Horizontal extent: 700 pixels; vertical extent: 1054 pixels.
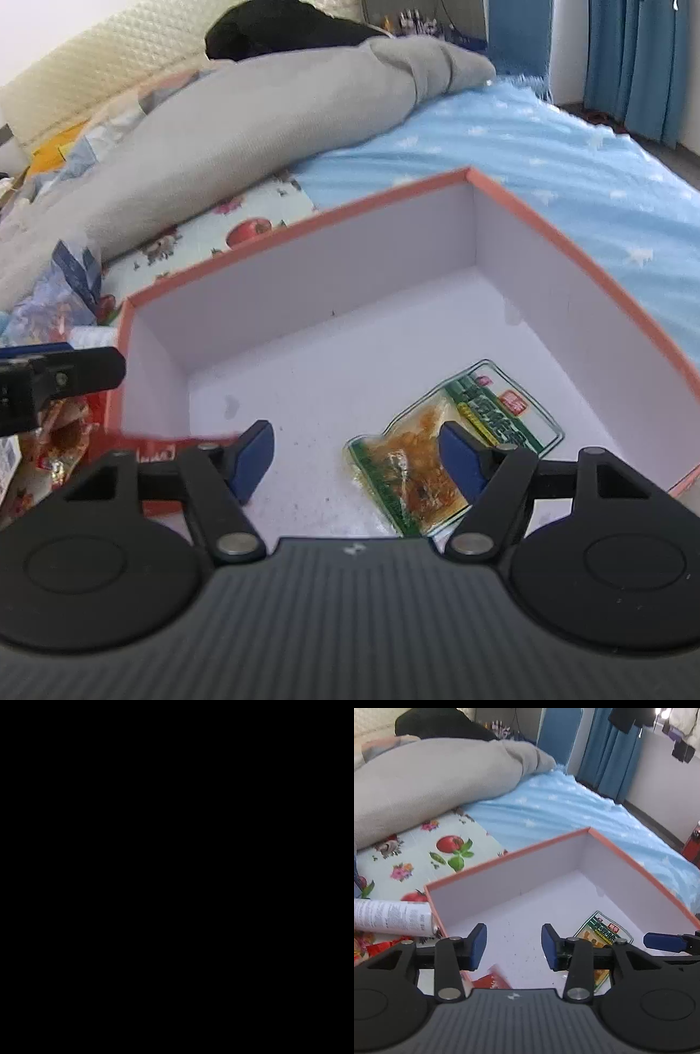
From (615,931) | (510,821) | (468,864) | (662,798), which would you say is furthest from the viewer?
(662,798)

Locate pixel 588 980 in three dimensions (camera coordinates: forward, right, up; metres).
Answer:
(0.068, 0.021, -0.034)

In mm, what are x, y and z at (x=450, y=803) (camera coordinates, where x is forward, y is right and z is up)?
(577, -218, 224)

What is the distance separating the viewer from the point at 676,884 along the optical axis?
1.717ft

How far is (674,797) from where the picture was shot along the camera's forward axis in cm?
167.2

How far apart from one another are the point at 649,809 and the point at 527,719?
5.023 feet

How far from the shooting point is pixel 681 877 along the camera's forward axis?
21.69 inches

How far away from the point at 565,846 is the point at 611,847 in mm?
90

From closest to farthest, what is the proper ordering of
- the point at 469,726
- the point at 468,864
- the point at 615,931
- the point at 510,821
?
the point at 615,931, the point at 468,864, the point at 510,821, the point at 469,726

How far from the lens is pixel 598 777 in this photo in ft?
7.051

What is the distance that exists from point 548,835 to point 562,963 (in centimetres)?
50.3

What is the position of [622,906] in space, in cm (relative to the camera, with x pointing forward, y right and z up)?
(43.3, 20.4, -5.5)

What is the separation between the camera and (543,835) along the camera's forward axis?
0.572m

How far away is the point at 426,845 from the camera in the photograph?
1.618ft

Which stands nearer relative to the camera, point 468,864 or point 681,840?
point 468,864

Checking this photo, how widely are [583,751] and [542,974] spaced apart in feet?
8.035

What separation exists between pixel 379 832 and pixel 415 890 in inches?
8.64

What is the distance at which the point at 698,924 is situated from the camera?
282 mm

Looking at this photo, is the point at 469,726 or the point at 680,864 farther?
the point at 469,726

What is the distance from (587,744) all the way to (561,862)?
2.233 meters

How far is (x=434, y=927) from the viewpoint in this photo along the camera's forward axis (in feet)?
1.066

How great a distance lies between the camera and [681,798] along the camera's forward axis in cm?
161.3

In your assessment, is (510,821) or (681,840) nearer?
(510,821)
